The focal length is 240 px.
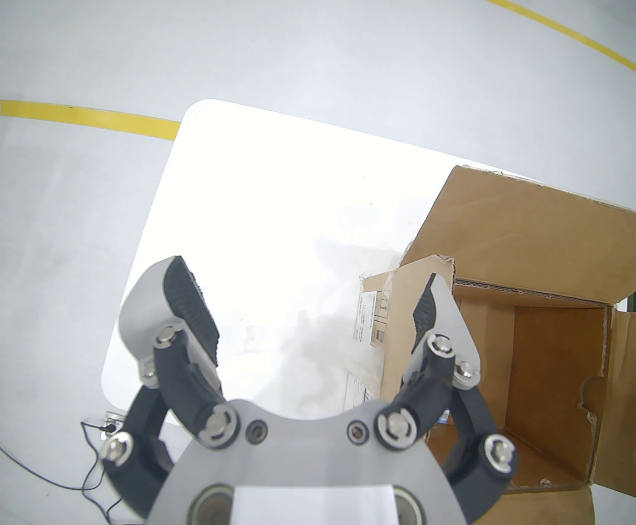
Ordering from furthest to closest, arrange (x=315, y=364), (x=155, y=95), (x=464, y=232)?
(x=155, y=95), (x=315, y=364), (x=464, y=232)

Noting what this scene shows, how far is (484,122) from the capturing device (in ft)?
3.834

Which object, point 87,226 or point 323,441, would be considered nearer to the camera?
point 323,441

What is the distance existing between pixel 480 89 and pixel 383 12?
696 mm

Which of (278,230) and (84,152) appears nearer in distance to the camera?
(278,230)

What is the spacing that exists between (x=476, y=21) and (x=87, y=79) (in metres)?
2.204

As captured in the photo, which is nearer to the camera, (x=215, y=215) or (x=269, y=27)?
(x=215, y=215)

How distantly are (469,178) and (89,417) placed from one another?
4.679 ft

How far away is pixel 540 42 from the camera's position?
126.3 cm

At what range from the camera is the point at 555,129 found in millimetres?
1186

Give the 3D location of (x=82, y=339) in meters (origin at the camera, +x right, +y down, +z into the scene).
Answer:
(-0.944, 0.316, 0.935)

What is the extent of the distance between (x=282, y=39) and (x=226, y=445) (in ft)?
5.434

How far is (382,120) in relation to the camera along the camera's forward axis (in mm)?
1143

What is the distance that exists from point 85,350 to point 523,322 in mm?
1436

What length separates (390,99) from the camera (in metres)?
1.159

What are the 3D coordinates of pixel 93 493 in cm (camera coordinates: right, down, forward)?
(-88.7, 94.8, 84.6)

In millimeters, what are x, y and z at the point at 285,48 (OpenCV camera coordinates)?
(-118, -1105, 1168)

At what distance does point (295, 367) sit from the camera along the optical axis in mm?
400

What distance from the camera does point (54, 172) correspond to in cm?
102.5

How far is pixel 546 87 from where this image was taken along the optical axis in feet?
4.003

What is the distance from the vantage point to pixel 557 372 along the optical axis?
1.055 ft

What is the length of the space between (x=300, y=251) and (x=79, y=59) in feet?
5.755

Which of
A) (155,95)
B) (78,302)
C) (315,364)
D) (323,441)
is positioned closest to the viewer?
(323,441)
